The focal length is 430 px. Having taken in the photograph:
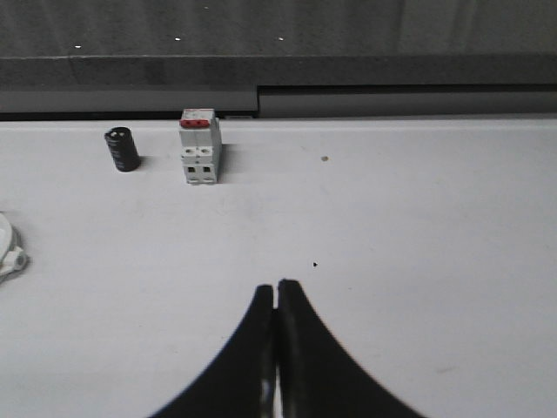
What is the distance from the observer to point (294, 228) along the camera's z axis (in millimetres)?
447

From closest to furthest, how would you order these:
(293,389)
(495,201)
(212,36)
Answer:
(293,389) → (495,201) → (212,36)

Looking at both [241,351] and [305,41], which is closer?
[241,351]

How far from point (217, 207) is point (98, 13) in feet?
1.20

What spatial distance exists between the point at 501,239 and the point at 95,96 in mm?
524

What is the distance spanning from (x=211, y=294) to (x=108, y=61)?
0.32 meters

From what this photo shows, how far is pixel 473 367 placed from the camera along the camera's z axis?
0.34 metres

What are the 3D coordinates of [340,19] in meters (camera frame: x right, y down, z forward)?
(0.090, -0.249, 0.600)

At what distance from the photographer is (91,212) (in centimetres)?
47.1

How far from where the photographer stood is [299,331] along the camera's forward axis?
0.09 metres

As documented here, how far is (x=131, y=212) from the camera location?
467 millimetres

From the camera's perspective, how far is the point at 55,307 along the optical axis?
0.38m

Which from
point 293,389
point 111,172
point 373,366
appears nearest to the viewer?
point 293,389

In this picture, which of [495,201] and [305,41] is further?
[305,41]

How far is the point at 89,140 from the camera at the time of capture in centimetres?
57.2

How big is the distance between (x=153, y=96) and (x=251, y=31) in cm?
15.7

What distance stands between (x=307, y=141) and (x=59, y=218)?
0.30 metres

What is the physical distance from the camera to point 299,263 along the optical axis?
413 mm

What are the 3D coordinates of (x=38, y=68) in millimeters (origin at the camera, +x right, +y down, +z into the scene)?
(-294, -162, 536)

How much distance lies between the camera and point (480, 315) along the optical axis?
36.9 centimetres

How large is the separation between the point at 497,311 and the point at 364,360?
128 mm

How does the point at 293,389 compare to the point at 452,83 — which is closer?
the point at 293,389

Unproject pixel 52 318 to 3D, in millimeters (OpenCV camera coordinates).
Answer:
(-193, 103, 374)
